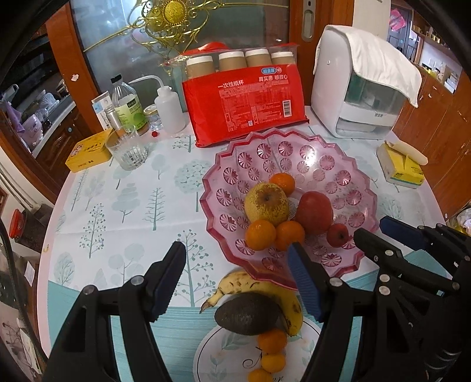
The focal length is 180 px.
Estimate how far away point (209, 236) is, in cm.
29.0
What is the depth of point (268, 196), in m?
0.250
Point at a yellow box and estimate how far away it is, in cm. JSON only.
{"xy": [90, 151], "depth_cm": 37.8}
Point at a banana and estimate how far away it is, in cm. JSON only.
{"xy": [238, 281], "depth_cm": 22.3}
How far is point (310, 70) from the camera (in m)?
0.397
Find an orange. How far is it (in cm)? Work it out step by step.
Location: (260, 234)
Endpoints: (248, 246), (271, 223)
Size in the image = sqrt((271 - 248)^2 + (246 - 223)^2) = 33 px
Real size ≈ 4.2 cm
Depth = focal length * real size / size in the image = 180 * 4.2 / 33 = 22.9 cm
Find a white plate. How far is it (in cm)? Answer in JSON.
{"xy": [216, 350], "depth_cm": 19.1}
